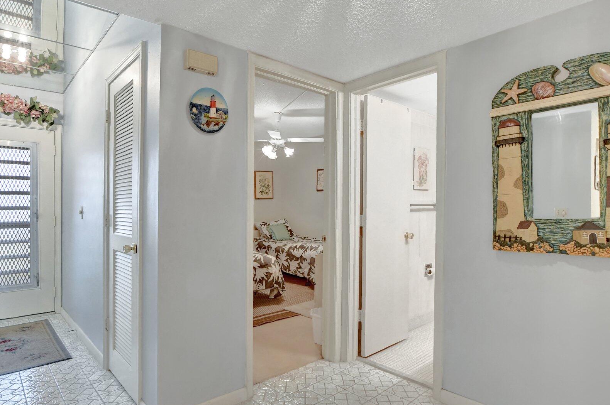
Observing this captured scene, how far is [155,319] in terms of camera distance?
6.20 feet

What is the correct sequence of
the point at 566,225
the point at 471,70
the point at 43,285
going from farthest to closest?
the point at 43,285 > the point at 471,70 > the point at 566,225

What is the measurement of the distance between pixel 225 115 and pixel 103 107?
1.12 m

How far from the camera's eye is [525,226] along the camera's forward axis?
2.02 metres

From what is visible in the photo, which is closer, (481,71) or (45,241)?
(481,71)

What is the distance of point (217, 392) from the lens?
211 centimetres

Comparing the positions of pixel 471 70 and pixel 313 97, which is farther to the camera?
pixel 313 97

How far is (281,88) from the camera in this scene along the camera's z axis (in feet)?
11.3

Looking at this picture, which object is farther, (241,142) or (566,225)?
(241,142)

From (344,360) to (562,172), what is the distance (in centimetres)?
192

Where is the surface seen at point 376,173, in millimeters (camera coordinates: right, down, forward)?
(558, -229, 3071)

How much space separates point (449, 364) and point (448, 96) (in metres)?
1.61

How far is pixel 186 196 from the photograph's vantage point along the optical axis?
1992 mm

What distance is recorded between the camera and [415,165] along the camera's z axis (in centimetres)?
368

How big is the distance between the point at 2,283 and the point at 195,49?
3.31 metres

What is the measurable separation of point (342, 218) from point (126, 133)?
1.66m

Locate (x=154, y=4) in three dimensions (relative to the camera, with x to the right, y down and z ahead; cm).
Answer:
(-72, -94, 176)

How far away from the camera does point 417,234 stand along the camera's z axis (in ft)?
12.1

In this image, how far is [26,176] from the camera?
3672 mm

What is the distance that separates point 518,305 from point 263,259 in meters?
3.08

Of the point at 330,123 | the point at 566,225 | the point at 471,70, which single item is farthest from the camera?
the point at 330,123

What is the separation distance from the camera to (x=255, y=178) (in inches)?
295

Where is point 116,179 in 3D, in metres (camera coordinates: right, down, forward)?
(-1.26, -0.15, 2.41)
